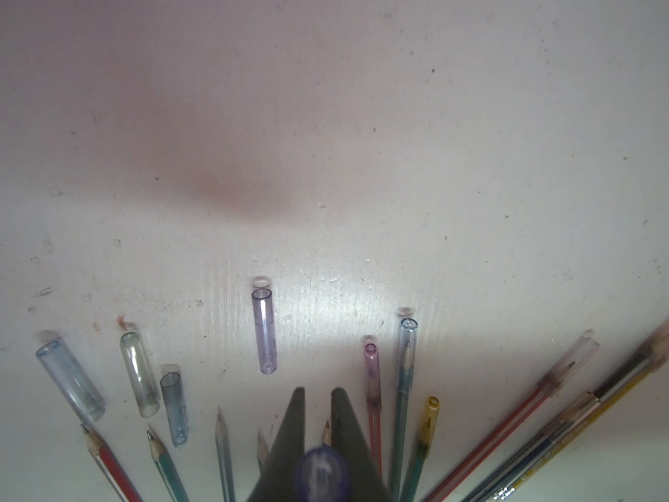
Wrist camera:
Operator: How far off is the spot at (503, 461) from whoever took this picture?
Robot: Roughly 25 cm.
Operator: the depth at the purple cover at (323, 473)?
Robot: Roughly 6 cm.
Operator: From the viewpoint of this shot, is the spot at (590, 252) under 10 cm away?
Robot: Nope.
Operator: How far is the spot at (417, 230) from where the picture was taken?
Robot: Roughly 15 cm.
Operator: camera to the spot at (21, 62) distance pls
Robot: Roughly 10 cm.
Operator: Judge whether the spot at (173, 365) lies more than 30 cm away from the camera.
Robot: Nope.
